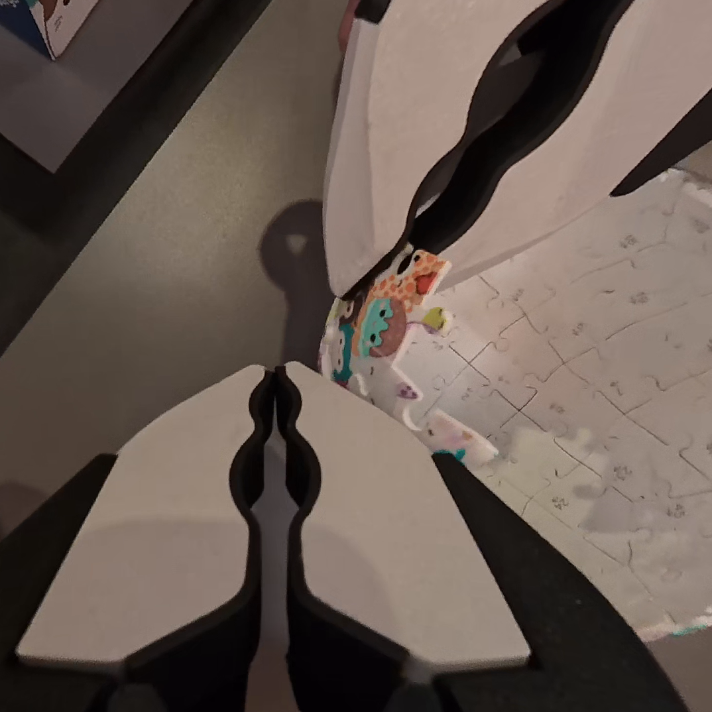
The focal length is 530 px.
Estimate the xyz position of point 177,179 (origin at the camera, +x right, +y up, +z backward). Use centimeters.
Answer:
(-7.1, 6.7, -20.7)

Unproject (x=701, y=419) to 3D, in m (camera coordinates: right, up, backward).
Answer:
(0.094, -0.020, -0.165)

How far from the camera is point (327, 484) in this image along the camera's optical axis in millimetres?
87

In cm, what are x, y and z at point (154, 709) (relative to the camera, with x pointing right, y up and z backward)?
(-2.2, -3.8, -5.1)

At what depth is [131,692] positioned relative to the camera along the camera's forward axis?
0.171 ft

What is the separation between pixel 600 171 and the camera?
120 millimetres

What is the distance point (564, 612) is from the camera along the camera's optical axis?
70 millimetres

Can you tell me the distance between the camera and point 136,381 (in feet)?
0.644

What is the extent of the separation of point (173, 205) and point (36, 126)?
57 mm

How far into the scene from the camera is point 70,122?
0.198 metres

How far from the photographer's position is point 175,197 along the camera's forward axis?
0.206m

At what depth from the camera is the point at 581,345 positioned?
187 mm

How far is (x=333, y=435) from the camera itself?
0.099 m
